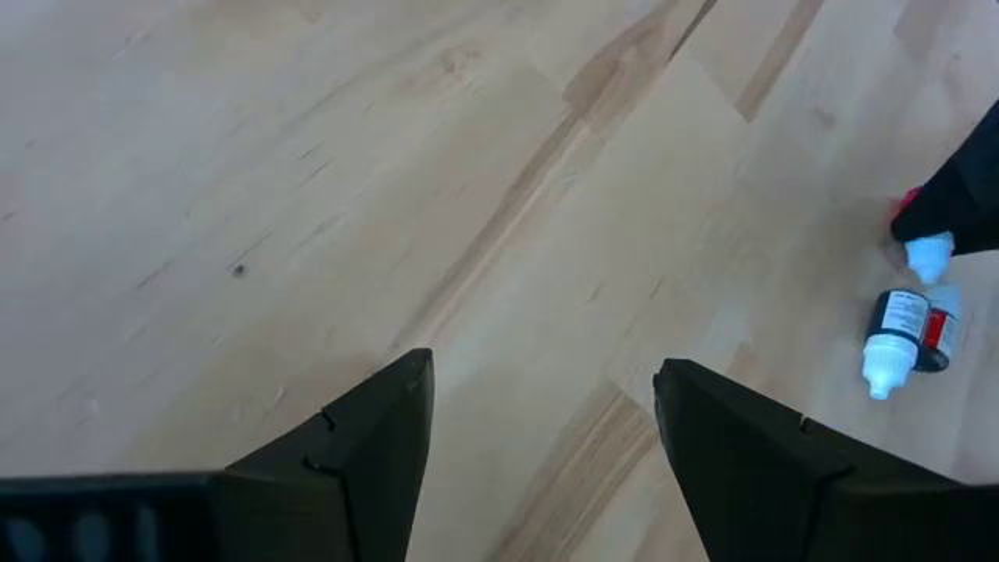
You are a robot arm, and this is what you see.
The small bottle @ (896, 327), relative to the gripper: left side or right side? Answer: right
Robot, how far forward along the tool axis is the small bottle @ (896, 327) from your fingertips in inches? Answer: 3.7 inches
